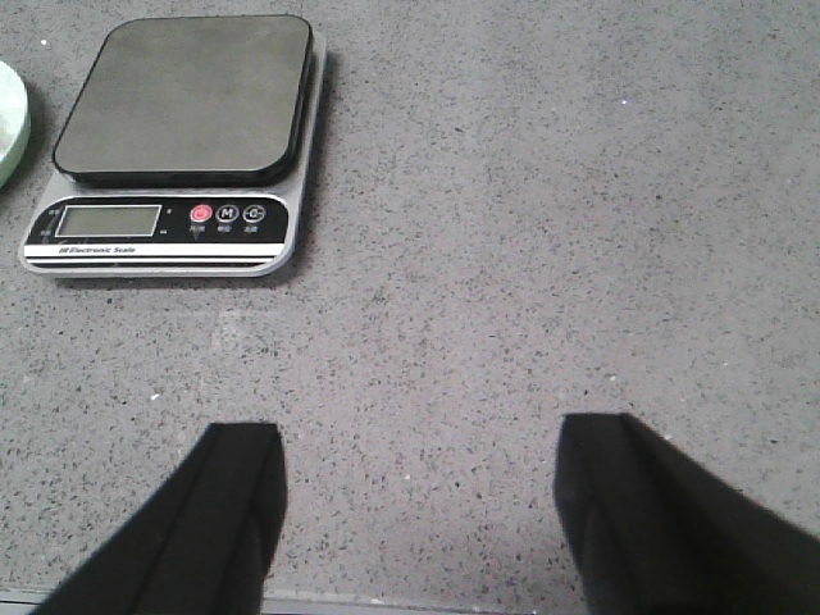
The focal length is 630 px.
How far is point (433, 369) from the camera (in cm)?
30.9
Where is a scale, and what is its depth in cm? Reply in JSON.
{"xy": [181, 156], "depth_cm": 35.1}
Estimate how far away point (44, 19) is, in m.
0.496
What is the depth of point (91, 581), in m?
0.070
